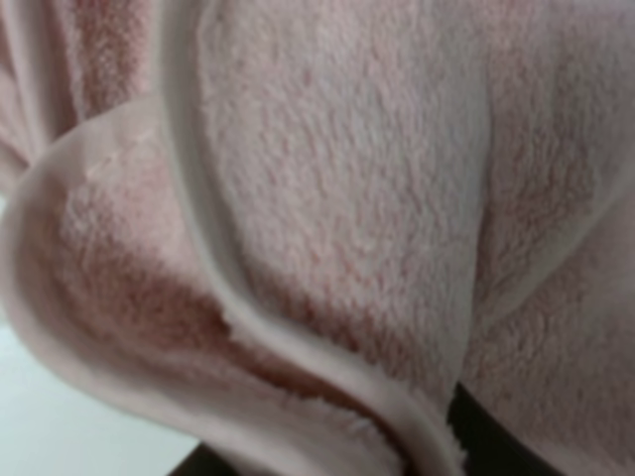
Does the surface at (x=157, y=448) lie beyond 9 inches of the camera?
No.

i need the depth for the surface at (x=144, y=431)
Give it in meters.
0.159 meters.

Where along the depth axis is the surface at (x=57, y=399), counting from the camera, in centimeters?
15.8 centimeters.

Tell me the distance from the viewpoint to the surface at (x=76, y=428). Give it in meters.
0.159 meters.

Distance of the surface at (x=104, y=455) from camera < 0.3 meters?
Yes.

